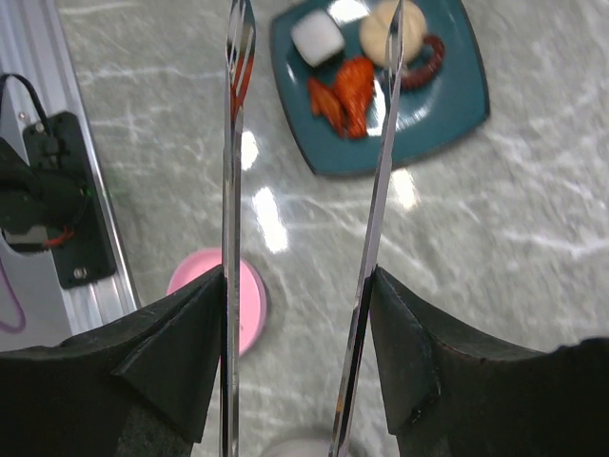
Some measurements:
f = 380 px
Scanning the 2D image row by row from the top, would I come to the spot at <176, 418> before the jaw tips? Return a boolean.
False.

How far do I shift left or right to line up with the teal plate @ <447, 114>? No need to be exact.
Estimate: 13 cm to the right.

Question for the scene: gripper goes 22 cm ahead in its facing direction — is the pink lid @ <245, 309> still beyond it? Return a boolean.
False

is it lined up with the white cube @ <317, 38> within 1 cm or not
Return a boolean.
False

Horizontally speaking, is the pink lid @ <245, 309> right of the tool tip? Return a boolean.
False

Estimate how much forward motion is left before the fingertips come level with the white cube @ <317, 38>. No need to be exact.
27 cm along the approach axis.

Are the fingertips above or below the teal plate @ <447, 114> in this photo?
In the photo, the fingertips are below the teal plate @ <447, 114>.

